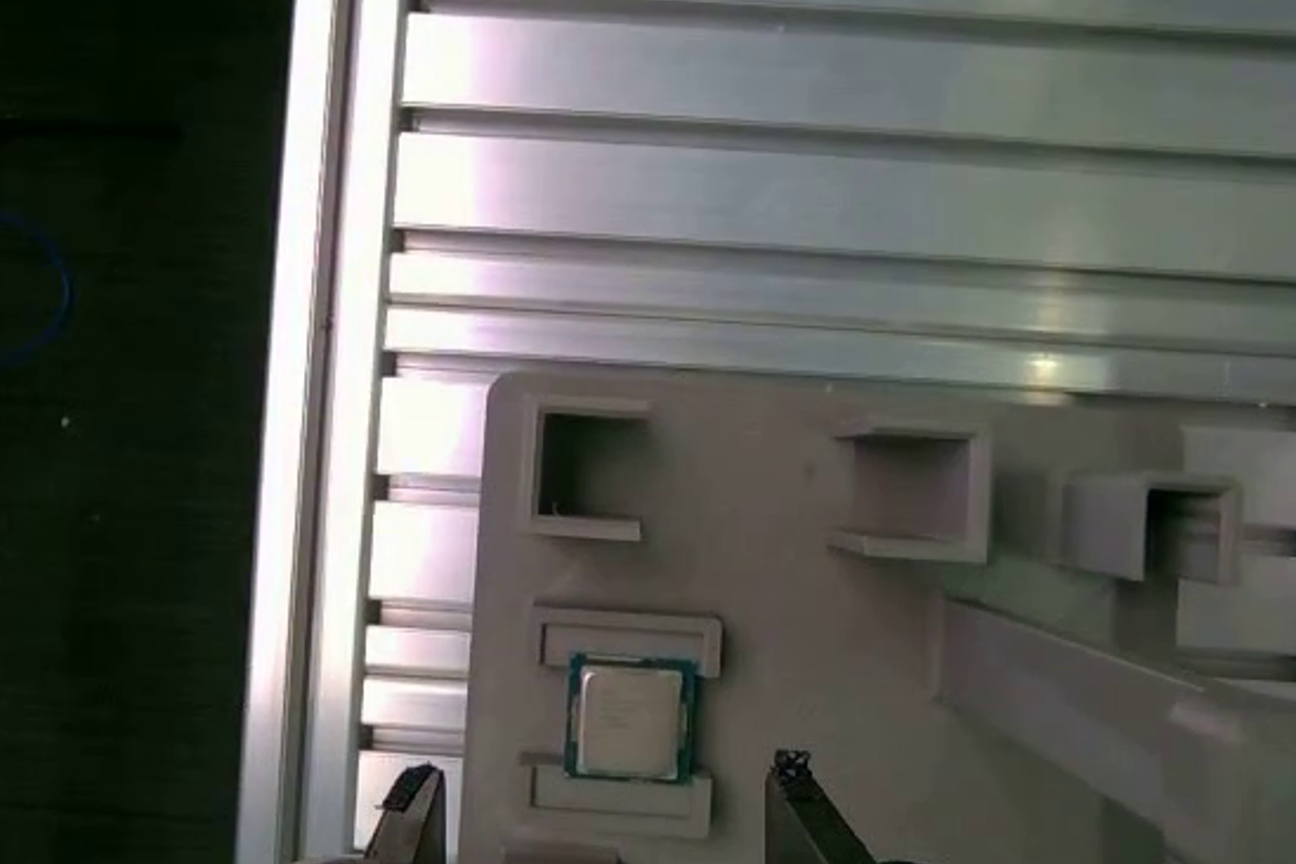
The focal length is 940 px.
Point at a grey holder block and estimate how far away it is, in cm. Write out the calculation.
Pixel: (560, 631)
Opposite edges: (532, 635), (721, 648)
Size in the image = √((721 - 532)² + (648 - 635)²) = 189 px
True size ≈ 5.7 cm
Distance = focal length · true size / size in the image = 940 · 5.7 / 189 = 28.3 cm
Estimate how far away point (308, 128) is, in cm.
30.4
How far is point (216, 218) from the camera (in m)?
1.19
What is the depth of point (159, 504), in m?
1.18
